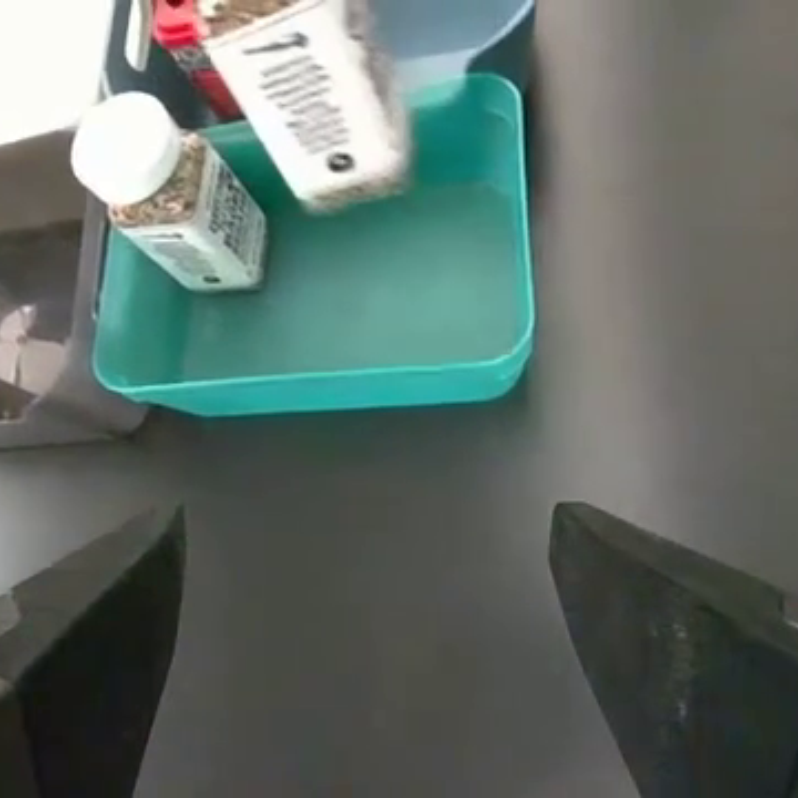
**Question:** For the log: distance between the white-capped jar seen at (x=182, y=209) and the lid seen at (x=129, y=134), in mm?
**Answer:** 36 mm.

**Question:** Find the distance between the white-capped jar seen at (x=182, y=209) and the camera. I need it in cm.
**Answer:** 30.1 cm.

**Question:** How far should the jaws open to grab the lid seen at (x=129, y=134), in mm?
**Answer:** 44 mm.

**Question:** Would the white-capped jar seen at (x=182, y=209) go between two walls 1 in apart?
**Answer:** No.

